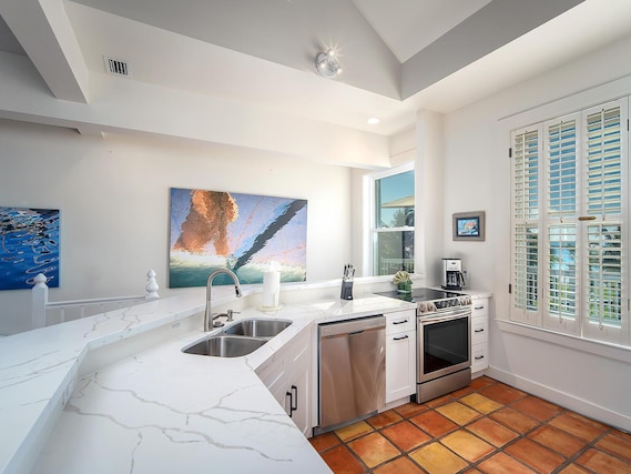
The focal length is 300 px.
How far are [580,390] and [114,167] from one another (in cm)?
494

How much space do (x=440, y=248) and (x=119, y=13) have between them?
3.50m

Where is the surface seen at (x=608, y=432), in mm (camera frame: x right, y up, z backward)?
(2115, -1406, -2031)

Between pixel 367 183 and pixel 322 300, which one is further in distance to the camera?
pixel 367 183

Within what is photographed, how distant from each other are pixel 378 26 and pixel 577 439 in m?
3.78

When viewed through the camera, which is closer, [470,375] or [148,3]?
[148,3]

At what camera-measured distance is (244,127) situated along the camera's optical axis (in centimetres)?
314

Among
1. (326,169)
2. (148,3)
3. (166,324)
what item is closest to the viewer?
(166,324)

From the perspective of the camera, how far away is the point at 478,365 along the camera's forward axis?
9.41ft

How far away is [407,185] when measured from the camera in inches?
163

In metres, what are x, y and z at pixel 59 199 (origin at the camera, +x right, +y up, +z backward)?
(-2.65, 0.39, -3.24)

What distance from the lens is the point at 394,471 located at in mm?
1788

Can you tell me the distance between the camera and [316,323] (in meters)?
2.12

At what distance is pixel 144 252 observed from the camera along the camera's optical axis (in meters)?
3.57

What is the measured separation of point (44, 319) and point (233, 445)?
2.72 meters

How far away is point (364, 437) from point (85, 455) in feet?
6.10

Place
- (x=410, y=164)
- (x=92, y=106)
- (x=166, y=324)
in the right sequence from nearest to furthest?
1. (x=166, y=324)
2. (x=92, y=106)
3. (x=410, y=164)

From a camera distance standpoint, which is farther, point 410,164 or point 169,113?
point 410,164

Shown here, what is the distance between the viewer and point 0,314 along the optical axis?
3.06 meters

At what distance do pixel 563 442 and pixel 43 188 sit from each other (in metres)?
5.02

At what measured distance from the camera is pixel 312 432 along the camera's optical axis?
2131mm

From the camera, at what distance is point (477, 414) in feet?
7.62

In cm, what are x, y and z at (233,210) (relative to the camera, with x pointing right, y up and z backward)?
(-106, 35, -397)
